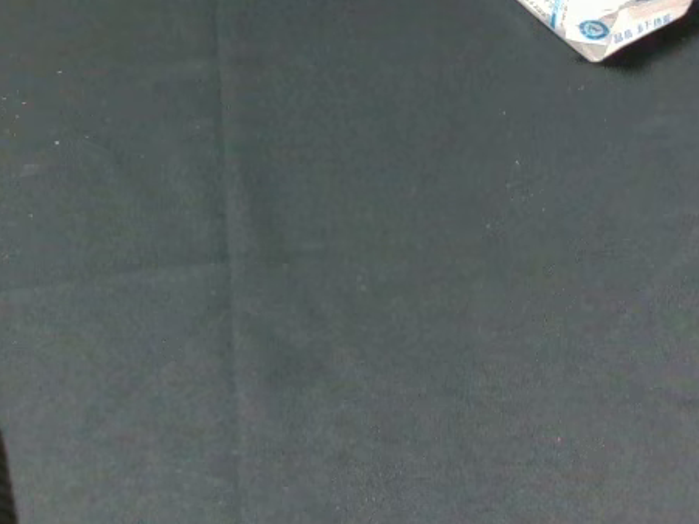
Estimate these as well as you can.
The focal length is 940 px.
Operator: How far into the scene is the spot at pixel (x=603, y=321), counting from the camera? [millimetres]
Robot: 389
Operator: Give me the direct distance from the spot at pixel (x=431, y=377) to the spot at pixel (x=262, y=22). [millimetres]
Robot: 209
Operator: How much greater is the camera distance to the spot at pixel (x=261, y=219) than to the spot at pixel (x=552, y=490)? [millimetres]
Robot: 61
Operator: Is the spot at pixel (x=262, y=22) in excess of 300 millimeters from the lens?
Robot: Yep.
